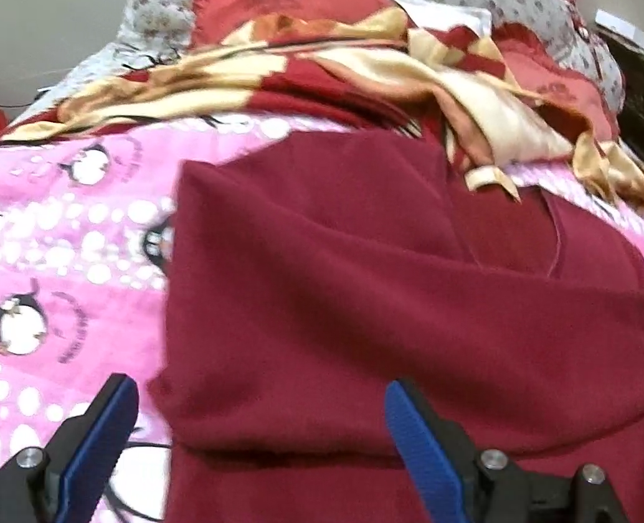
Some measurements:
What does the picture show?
A gripper with blue-padded fingers is held over a maroon garment spread on a bed.

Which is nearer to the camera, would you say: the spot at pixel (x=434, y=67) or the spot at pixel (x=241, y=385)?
That would be the spot at pixel (x=241, y=385).

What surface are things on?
A bed with pink penguin-print bedding

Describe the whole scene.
A maroon garment lies partly folded on a pink bed covering printed with penguins and white dots. Behind it are a crumpled red, gold and cream patterned cloth and some red and floral fabric. Two black gripper fingers with blue pads reach in from the bottom of the view.

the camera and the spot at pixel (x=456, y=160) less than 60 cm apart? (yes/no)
yes

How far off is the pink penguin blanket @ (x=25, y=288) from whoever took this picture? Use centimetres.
18.6 cm.

